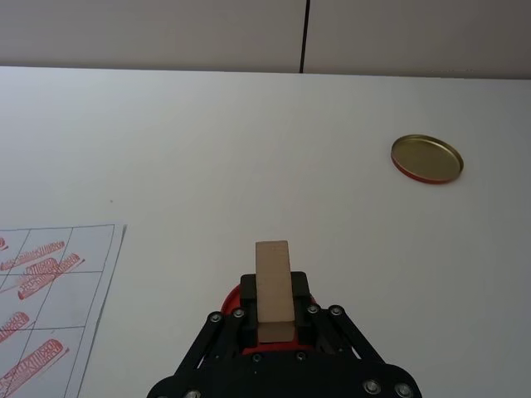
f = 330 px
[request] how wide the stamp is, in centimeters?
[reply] Around 1.8cm
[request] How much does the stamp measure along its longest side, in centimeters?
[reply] Around 5.0cm
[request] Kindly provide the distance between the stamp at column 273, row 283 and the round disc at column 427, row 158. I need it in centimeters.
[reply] Around 23.8cm
